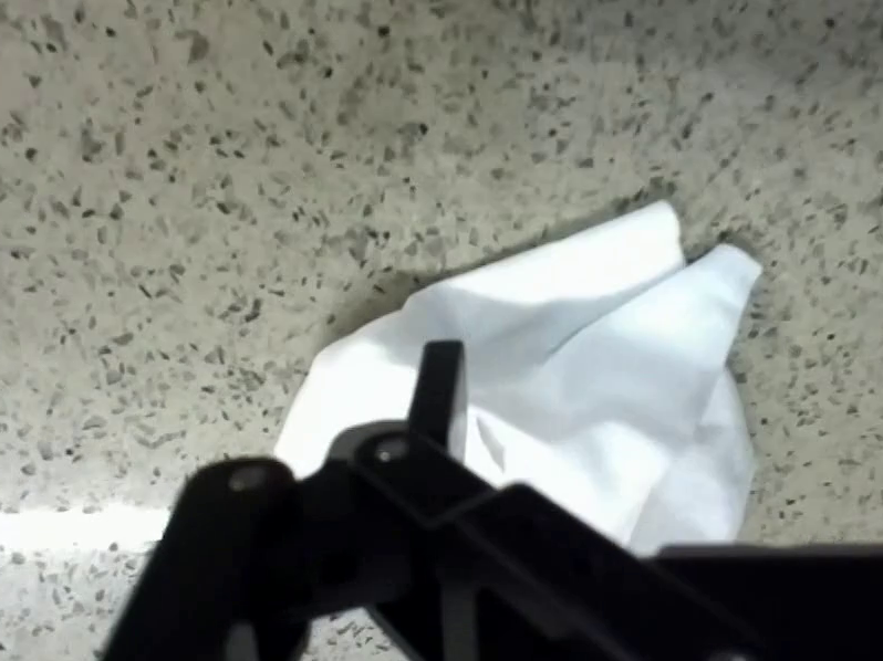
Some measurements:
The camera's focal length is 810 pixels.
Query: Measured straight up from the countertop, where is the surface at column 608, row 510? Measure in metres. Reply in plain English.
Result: The surface at column 608, row 510 is 0.017 m above the countertop.
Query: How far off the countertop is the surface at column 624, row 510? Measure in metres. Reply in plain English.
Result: Measured up from the countertop, the surface at column 624, row 510 is at 0.016 m.
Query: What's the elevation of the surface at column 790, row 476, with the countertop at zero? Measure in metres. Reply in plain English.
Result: Relative to the countertop, the height of the surface at column 790, row 476 is 0.000 m.
